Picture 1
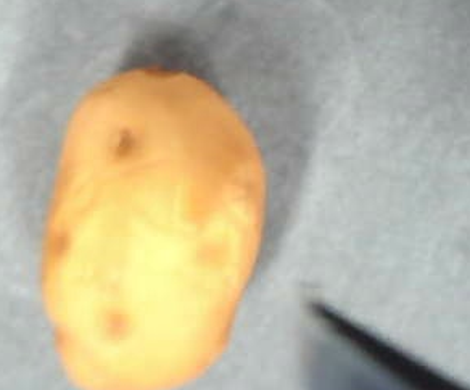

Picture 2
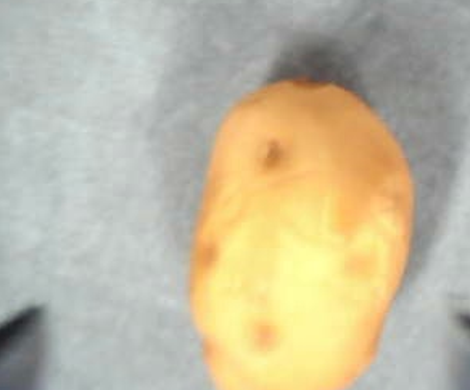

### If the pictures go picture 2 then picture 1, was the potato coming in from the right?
Yes.

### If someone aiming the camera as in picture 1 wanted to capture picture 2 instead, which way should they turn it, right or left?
Left.

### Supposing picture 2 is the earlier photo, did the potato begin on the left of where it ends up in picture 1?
No.

